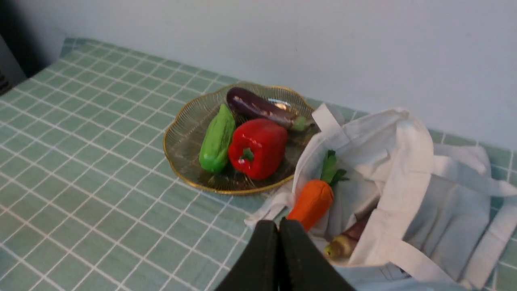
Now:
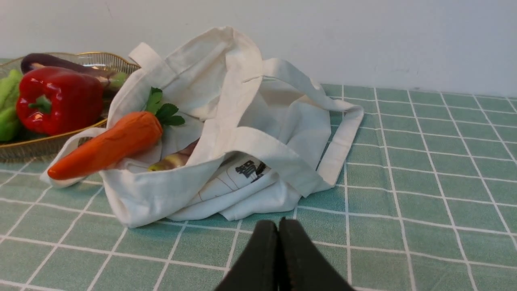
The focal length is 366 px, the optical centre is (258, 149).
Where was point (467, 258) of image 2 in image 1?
out of view
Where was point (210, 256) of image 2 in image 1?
out of view
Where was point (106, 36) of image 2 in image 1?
[290, 69]
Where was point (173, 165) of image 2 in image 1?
[343, 249]
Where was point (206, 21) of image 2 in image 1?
[383, 73]
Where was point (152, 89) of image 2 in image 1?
[328, 151]
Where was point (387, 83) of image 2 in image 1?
out of view
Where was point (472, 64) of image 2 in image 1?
out of view
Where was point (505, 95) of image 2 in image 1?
out of view
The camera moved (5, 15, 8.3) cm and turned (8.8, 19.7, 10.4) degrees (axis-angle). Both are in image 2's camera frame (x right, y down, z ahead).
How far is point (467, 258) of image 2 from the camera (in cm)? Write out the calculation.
Match in image 1: out of view, so can't triangulate
Estimated depth ≈ 30.8 cm
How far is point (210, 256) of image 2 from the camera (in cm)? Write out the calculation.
Match in image 1: out of view, so can't triangulate
Estimated depth ≈ 30.3 cm
